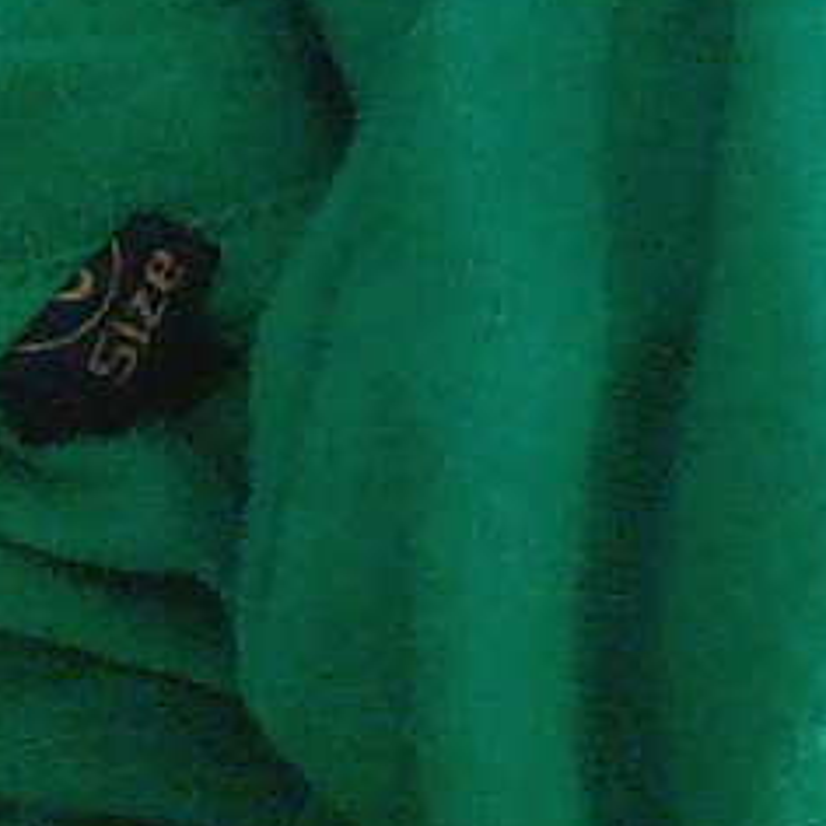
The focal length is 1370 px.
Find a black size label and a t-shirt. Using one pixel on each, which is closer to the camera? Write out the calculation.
Black size label: at (113, 323), depth ~ 9.7 cm
T-shirt: at (621, 467), depth ~ 6.7 cm
Compare the depths: 6.7 < 9.7
Closer to the camera: t-shirt
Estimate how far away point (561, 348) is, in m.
0.067
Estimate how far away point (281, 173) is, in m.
0.105
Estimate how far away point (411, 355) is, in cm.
6.8
